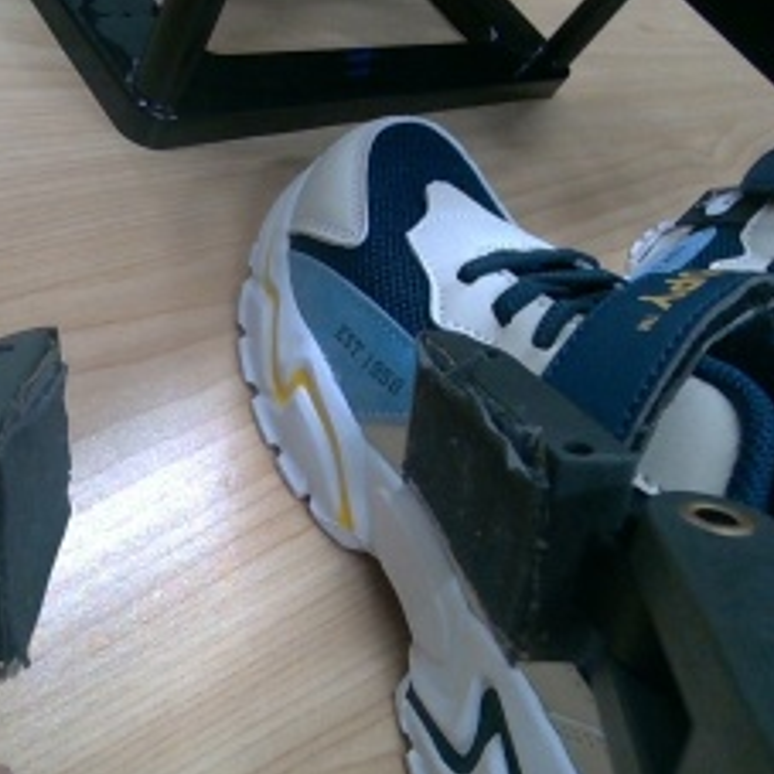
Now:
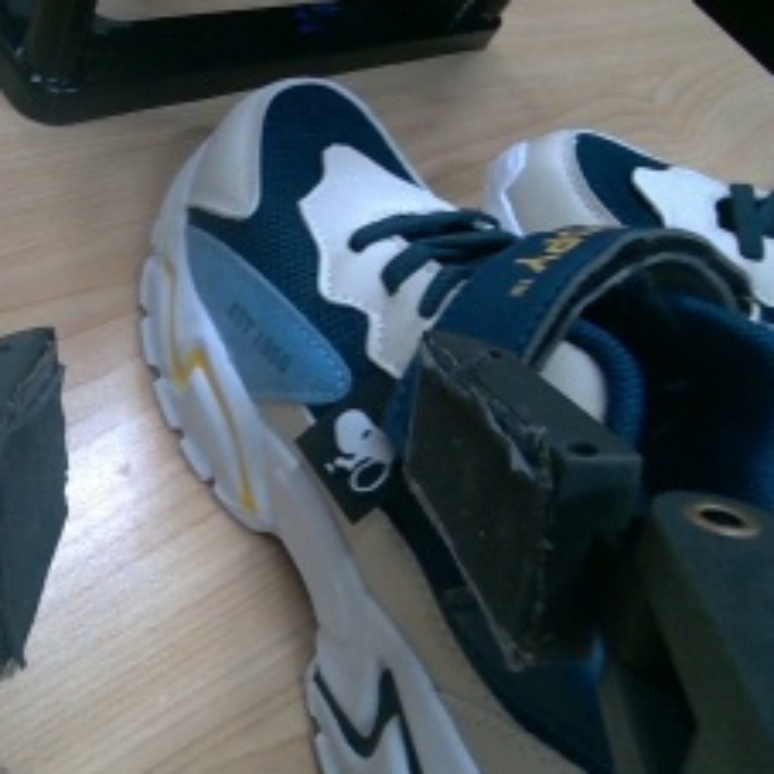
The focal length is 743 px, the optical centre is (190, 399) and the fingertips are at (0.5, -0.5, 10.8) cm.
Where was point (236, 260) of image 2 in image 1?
[346, 286]
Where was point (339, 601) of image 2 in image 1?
[439, 620]
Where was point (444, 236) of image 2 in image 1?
[548, 273]
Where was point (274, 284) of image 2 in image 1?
[386, 310]
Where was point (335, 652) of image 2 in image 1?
[432, 670]
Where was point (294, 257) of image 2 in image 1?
[405, 285]
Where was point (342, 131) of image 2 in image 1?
[442, 168]
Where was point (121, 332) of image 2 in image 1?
[219, 349]
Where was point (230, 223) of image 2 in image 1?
[339, 250]
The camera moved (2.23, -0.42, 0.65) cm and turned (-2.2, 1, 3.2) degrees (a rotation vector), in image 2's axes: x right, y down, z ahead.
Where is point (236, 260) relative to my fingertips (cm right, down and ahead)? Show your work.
In image 1: (346, 286)
Lens distortion: small
Without the rotation = (346, 286) rotated by (2.2, -1, -3.2) degrees = (326, 249)
Parallax in x = 326 - 236 = 90 px
Pixels from centre = 326 - 190 = 136 px
Depth = (focal length × move right - pixels from centre × move ahead) / parallax = (743 × 2.23 - 136 × 0.65) / 90 = (1656.89 - 88.4) / 90 = 1568.49 / 90 = 17.4 cm
Right of the camera = (x - centre x) × depth / focal length = (236 - 190) × 17.4 / 743 = 1.1 cm
Down from the camera = (y - centre y) × depth / focal length = (260 - 399) × 17.4 / 743 = -3.3 cm
From the fingertips = (right, down, depth) - fingertips = (1.1, -3.3, 17.4) - (0.5, -0.5, 10.8) = (0.6, -2.8, 6.6) cm
Between the fingers? no
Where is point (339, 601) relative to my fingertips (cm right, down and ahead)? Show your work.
In image 1: (439, 620)
Lens distortion: small
Without the rotation = (439, 620) rotated by (2.2, -1, -3.2) degrees = (433, 575)
Parallax in x = 433 - 339 = 94 px
Pixels from centre = 433 - 190 = 243 px
Depth = (focal length × move right - pixels from centre × move ahead) / parallax = (743 × 2.23 - 243 × 0.65) / 94 = (1656.89 - 157.95) / 94 = 1498.94 / 94 = 15.9 cm
Right of the camera = (x - centre x) × depth / focal length = (339 - 190) × 15.9 / 743 = 3.2 cm
Down from the camera = (y - centre y) × depth / focal length = (601 - 399) × 15.9 / 743 = 4.3 cm
From the fingertips = (right, down, depth) - fingertips = (3.2, 4.3, 15.9) - (0.5, -0.5, 10.8) = (2.7, 4.8, 5.1) cm
Between the fingers? no
